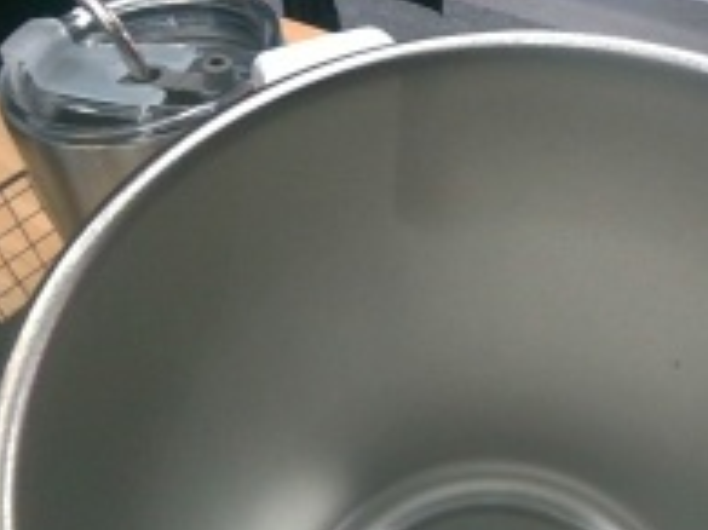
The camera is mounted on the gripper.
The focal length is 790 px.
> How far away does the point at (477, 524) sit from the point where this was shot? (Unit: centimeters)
11.1 centimeters
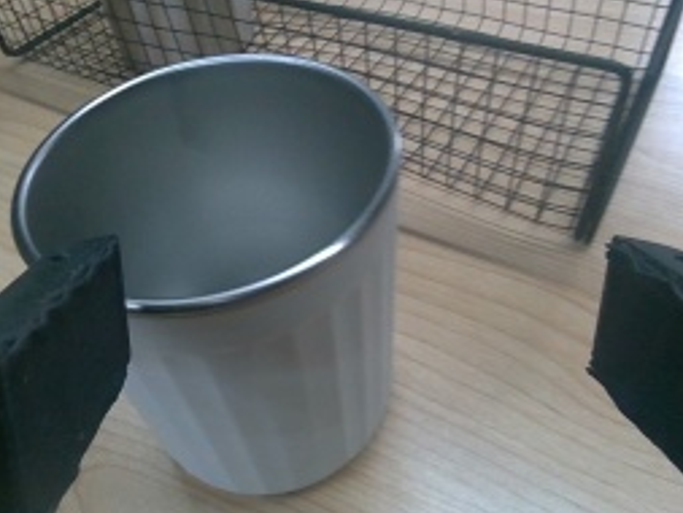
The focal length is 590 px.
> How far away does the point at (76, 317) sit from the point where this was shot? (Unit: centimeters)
7.3 centimeters
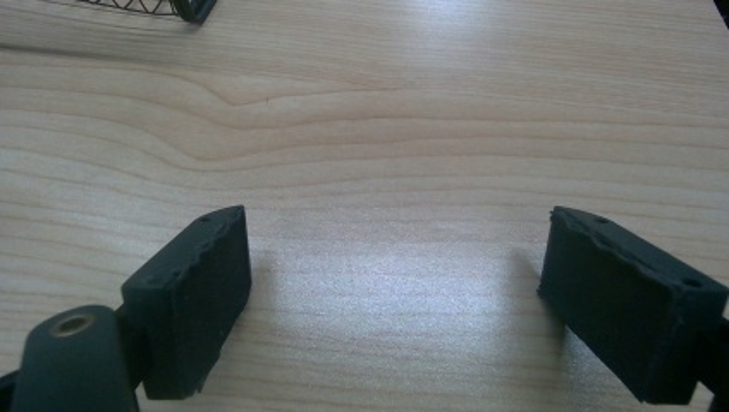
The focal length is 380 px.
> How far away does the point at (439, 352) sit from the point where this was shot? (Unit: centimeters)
9.7 centimeters
